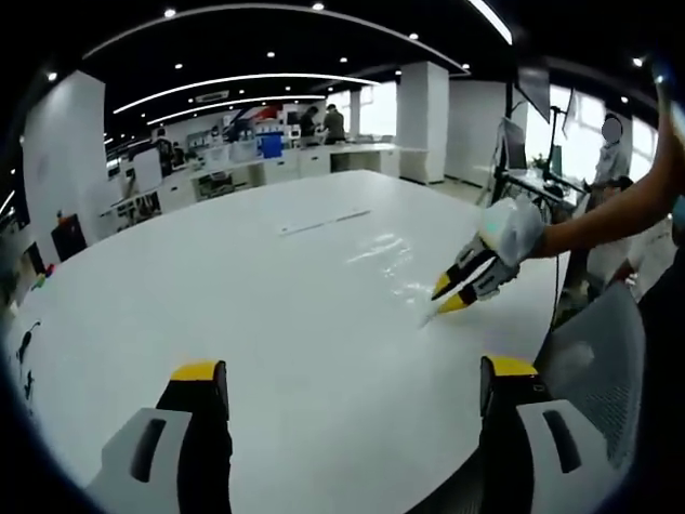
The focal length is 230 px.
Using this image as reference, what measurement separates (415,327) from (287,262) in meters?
0.282

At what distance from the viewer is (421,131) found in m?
3.575

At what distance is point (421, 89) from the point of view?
3.160 metres

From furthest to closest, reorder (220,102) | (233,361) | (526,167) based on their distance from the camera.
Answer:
(220,102)
(526,167)
(233,361)

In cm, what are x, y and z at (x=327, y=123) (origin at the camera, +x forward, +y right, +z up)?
(395.5, -31.5, 259.6)

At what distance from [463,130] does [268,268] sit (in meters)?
4.961

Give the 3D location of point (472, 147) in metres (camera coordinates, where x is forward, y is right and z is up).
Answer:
(3.738, 2.611, 2.227)

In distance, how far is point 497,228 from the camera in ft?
0.671

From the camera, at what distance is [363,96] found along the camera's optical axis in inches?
196.54

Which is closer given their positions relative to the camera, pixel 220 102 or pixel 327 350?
pixel 327 350

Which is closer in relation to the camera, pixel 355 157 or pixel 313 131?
pixel 355 157

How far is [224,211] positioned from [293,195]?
0.280 metres

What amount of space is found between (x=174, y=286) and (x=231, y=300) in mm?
163

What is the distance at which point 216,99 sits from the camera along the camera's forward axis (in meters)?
4.099

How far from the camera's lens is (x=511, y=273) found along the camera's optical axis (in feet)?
0.760

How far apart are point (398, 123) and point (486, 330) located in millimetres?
4645

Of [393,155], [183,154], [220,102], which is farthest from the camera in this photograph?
[220,102]

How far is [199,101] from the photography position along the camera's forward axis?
150.37 inches

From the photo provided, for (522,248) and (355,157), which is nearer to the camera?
(522,248)

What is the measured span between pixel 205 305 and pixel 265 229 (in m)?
0.302

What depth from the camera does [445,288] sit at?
0.317m

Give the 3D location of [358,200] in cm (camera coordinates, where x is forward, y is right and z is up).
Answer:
(80.0, 5.7, 20.0)

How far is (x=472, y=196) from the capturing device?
3448mm
